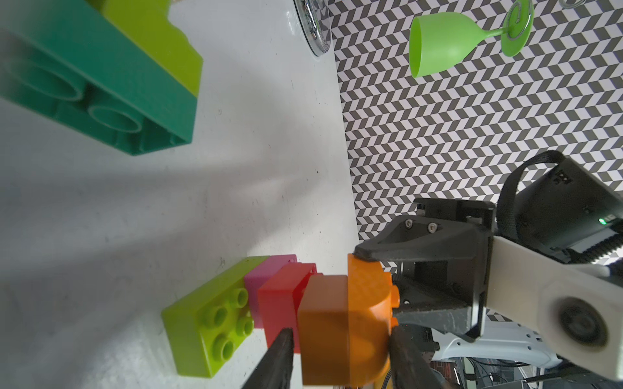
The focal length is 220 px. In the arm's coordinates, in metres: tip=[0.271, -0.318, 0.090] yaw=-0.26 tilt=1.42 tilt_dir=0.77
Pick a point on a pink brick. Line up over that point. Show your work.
Pink brick: at (260, 274)
Spot straight below the gripper: (229, 334)
Gap right in the picture ≈ 0.006 m
Gap up in the picture ≈ 0.028 m
Picture right, in the arm's axes = (cos(yaw), sin(yaw)) = (cos(-0.26), sin(-0.26)) = (0.966, -0.257)
Picture up, in the arm's axes = (-sin(yaw), cos(yaw)) = (0.257, 0.966)
Move = gap right * picture right + gap up * picture up = 0.006 * (0.966, -0.257) + 0.028 * (0.257, 0.966) = (0.013, 0.026) m
Target = tip + move = (0.271, -0.318) + (0.013, 0.026) = (0.284, -0.292) m
Length of the move = sqrt(0.013^2 + 0.026^2) = 0.029 m
Lined up before the move (within 0.02 m)? 0.029 >= 0.02, so no
